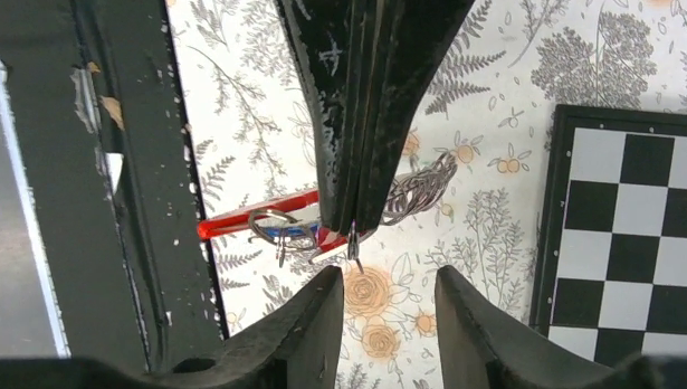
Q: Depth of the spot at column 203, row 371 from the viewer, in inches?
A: Approximately 2.8 inches
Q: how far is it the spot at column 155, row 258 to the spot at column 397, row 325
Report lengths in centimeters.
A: Approximately 18.9 centimeters
